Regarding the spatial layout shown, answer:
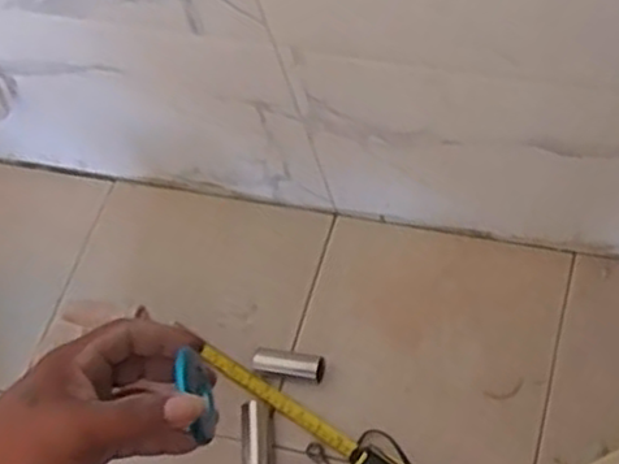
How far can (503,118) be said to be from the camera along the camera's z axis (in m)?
0.78

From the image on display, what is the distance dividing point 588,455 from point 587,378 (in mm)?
89

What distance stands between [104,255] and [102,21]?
14.03 inches

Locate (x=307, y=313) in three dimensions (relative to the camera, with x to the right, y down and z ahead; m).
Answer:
(0.000, 0.098, 0.996)

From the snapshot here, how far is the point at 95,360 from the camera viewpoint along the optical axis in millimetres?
500

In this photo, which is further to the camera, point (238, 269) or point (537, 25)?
point (238, 269)

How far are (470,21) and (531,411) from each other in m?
0.43

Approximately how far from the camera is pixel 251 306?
1027 millimetres

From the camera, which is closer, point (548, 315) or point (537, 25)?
point (537, 25)

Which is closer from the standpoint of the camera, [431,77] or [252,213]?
[431,77]

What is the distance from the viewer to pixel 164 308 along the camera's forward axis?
1067 mm

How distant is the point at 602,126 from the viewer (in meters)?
0.74

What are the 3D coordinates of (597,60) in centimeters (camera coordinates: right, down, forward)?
(23.9, -14.4, 66.8)

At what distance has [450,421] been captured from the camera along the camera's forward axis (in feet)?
2.92

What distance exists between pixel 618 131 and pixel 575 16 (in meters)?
0.14

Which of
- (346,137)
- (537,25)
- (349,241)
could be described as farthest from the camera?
(349,241)

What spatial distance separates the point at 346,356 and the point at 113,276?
13.31 inches

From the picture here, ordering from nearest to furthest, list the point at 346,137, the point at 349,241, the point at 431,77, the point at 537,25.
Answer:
the point at 537,25 → the point at 431,77 → the point at 346,137 → the point at 349,241

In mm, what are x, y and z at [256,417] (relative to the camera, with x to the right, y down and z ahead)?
(-56, 205, 919)

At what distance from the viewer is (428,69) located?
29.93 inches

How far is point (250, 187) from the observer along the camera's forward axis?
42.02 inches

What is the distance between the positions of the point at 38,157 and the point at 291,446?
518 millimetres

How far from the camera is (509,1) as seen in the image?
0.65m
